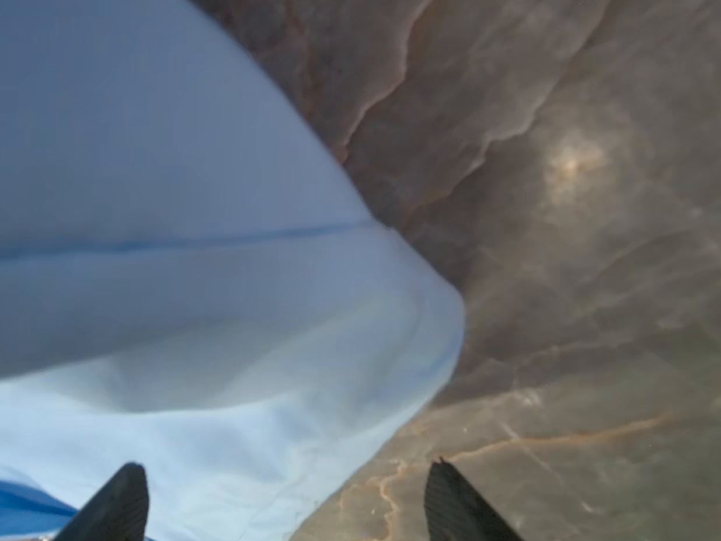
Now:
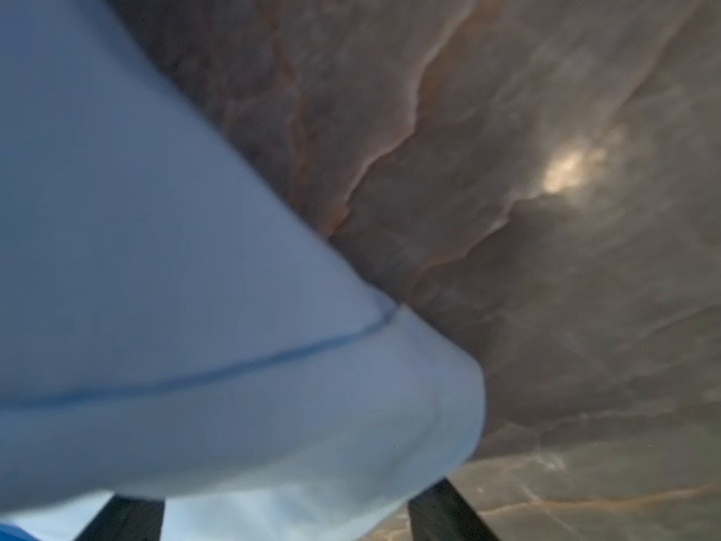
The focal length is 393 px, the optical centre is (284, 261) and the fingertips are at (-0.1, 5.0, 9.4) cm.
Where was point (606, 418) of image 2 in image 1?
[575, 350]
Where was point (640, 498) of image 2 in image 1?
[607, 431]
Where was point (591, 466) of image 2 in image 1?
[563, 400]
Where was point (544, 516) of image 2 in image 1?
[523, 454]
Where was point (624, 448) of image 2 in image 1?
[592, 380]
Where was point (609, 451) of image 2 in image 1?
[579, 384]
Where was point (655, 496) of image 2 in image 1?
[620, 429]
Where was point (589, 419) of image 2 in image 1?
[560, 352]
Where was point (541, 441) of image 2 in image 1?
[518, 376]
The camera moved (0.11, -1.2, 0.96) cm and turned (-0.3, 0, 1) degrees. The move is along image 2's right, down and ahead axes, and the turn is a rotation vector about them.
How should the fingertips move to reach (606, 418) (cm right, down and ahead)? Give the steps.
In image 1: (575, 350)
Lens distortion: small
Without the rotation = (575, 350) rotated by (0.3, 0, -1) degrees = (576, 343)
Shift in y = 343 − 418 = -75 px
Pixels from centre = 343 − 261 = 82 px
Depth = (focal length × move down − pixels from centre × move ahead) ÷ shift = (393 × (-1.2) − 82 × 0.96) ÷ (-75) = (-471.6 − 78.72) ÷ (-75) = -550.32 ÷ (-75) = 7.3 cm
Right of the camera = (x − centre x) × depth ÷ focal length = (606 − 284) × 7.3 ÷ 393 = 6.0 cm
Down from the camera = (y − centre y) × depth ÷ focal length = (418 − 261) × 7.3 ÷ 393 = 2.9 cm
From the fingertips = (right, down, depth) − fingertips = (6.0, 2.9, 7.3) − (-0.1, 5.0, 9.4) = (6.1, -2.1, -2.1) cm
Would the fingertips close on that exact spot? no
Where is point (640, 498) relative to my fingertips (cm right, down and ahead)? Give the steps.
In image 1: (607, 431)
Lens distortion: small
Without the rotation = (607, 431) rotated by (0.3, 0, -1) degrees = (609, 423)
Shift in y = 423 − 498 = -75 px
Pixels from centre = 423 − 261 = 162 px
Depth = (focal length × move down − pixels from centre × move ahead) ÷ shift = (393 × (-1.2) − 162 × 0.96) ÷ (-75) = (-471.6 − 155.52) ÷ (-75) = -627.12 ÷ (-75) = 8.4 cm
Right of the camera ≈ 7.6 cm
Down from the camera ≈ 4.7 cm
From the fingertips = (right, down, depth) − fingertips = (7.6, 4.7, 8.4) − (-0.1, 5.0, 9.4) = (7.7, -0.3, -1.0) cm
Would the fingertips close on that exact spot? no
